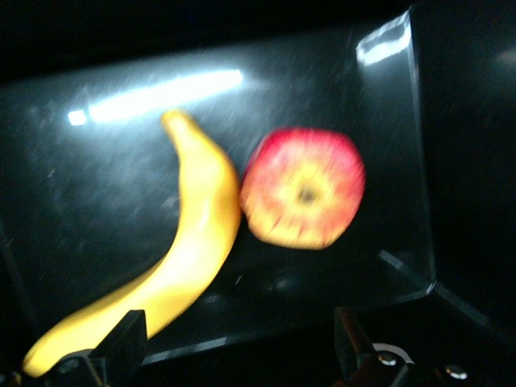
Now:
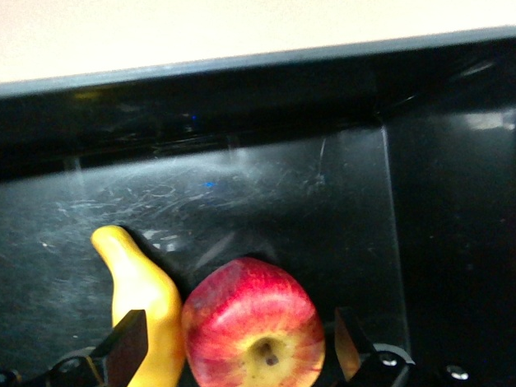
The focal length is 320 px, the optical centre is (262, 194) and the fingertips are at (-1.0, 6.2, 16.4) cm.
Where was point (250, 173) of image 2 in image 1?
[283, 60]
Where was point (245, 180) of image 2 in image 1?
[279, 67]
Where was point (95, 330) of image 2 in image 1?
[154, 201]
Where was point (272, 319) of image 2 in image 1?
[319, 162]
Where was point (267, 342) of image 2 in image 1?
[310, 193]
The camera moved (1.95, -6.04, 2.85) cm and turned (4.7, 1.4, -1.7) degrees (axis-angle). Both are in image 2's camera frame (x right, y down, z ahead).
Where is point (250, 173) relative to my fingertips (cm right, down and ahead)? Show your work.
Same point in image 1: (283, 60)
Lens distortion: small
With the camera's turn undone = (283, 60) rotated by (-4.7, -1.4, 1.7) degrees = (278, 91)
Disparity in y = 91 − 173 = -82 px
Pixels from centre = 91 − 194 = -103 px
Depth = (focal length × move down − pixels from centre × move ahead) ÷ disparity = (320 × (-6.04) − (-103) × 2.85) ÷ (-82) = (-1932.8 − (-293.55)) ÷ (-82) = -1639.25 ÷ (-82) = 20.0 cm
Right of the camera = (x − centre x) × depth ÷ focal length = (250 − 262) × 20.0 ÷ 320 = -0.8 cm
Down from the camera = (y − centre y) × depth ÷ focal length = (173 − 194) × 20.0 ÷ 320 = -1.3 cm
From the fingertips = (right, down, depth) − fingertips = (-0.8, -1.3, 20.0) − (-1.0, 6.2, 16.4) = (0.2, -7.5, 3.6) cm
Would the fingertips close on that exact spot? no
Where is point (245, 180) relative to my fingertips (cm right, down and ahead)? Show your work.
Same point in image 1: (279, 67)
Lens distortion: small
With the camera's turn undone = (279, 67) rotated by (-4.7, -1.4, 1.7) degrees = (274, 97)
Disparity in y = 97 − 180 = -83 px
Pixels from centre = 97 − 194 = -97 px
Depth = (focal length × move down − pixels from centre × move ahead) ÷ disparity = (320 × (-6.04) − (-97) × 2.85) ÷ (-83) = (-1932.8 − (-276.45)) ÷ (-83) = -1656.35 ÷ (-83) = 20.0 cm
Right of the camera = (x − centre x) × depth ÷ focal length = (245 − 262) × 20.0 ÷ 320 = -1.1 cm
Down from the camera = (y − centre y) × depth ÷ focal length = (180 − 194) × 20.0 ÷ 320 = -0.9 cm
From the fingertips = (right, down, depth) − fingertips = (-1.1, -0.9, 20.0) − (-1.0, 6.2, 16.4) = (-0.1, -7.1, 3.6) cm
Would the fingertips close on that exact spot? no
